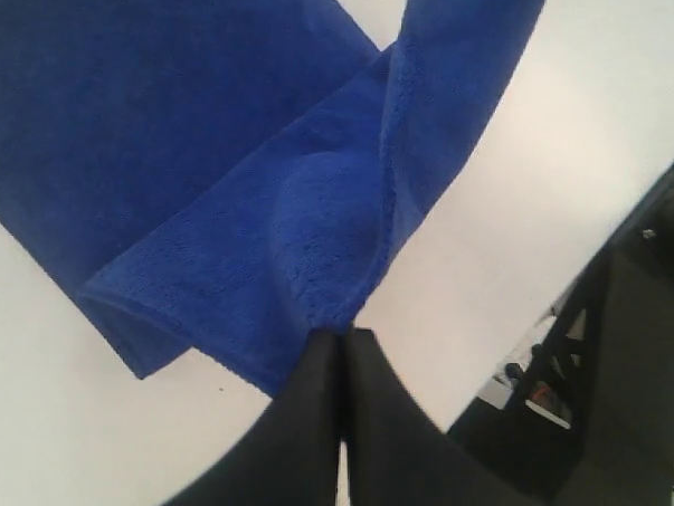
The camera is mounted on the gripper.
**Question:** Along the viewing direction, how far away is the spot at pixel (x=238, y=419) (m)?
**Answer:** approx. 0.364 metres

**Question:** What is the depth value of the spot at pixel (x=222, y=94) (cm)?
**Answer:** approx. 38.6 centimetres

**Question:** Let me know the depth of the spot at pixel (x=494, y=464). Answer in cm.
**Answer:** approx. 60.1 centimetres

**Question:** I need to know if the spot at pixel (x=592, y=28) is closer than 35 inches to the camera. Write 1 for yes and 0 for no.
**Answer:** 1

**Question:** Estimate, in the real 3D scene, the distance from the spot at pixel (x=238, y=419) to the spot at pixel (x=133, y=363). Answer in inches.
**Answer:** approx. 3.0 inches

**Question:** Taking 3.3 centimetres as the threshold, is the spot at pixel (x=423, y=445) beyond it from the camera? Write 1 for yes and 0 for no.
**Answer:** 1

